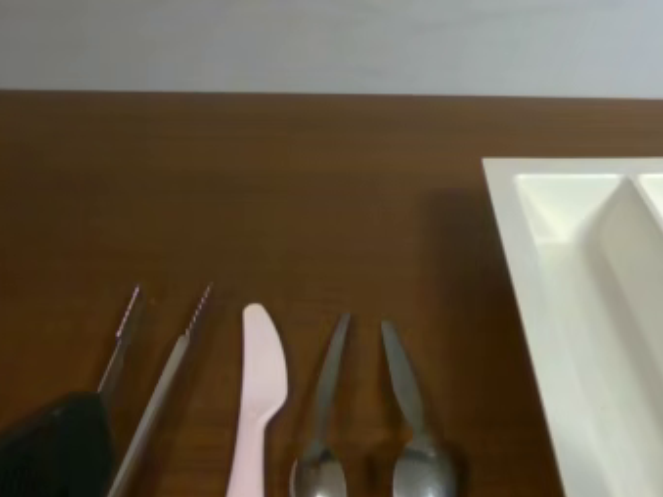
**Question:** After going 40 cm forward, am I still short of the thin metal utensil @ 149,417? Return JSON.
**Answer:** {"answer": false}

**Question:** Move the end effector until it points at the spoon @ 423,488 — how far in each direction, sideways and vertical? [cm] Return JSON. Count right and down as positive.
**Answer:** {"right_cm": 0.4, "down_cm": 14.5}

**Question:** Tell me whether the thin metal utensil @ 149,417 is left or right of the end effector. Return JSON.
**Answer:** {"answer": "left"}

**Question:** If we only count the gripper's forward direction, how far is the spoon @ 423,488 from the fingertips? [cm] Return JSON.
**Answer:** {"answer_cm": 10.7}

